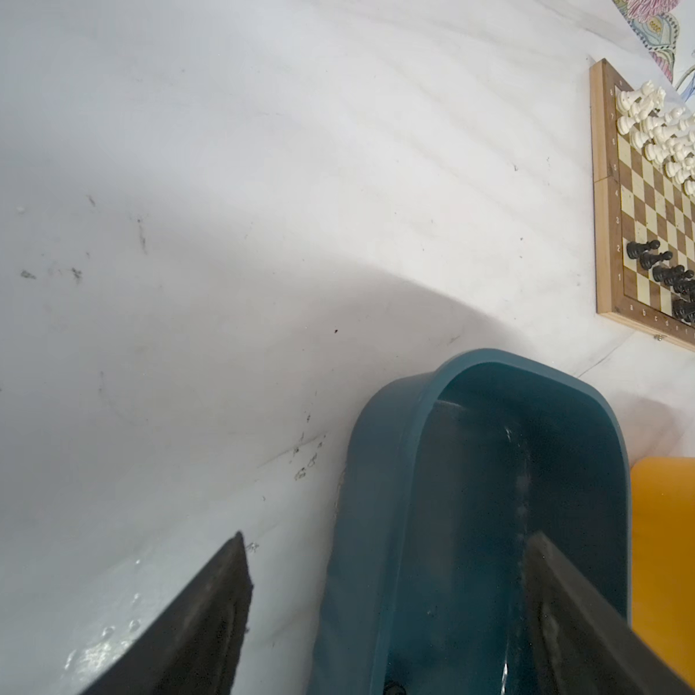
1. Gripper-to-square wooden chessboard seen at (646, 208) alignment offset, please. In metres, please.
right: 0.269, then up: 0.019
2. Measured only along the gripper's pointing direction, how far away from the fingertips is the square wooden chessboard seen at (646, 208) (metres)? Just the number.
0.347
